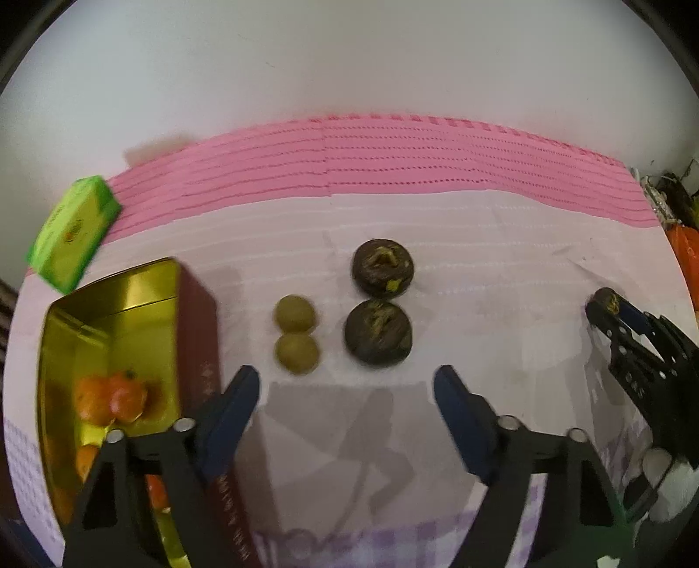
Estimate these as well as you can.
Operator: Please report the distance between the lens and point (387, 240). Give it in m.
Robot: ~0.171 m
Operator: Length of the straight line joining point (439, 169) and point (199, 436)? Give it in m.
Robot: ~0.269 m
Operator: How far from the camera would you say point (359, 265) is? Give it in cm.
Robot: ~16.1 cm
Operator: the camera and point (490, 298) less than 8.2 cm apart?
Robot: no
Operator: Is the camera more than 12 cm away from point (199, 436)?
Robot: no
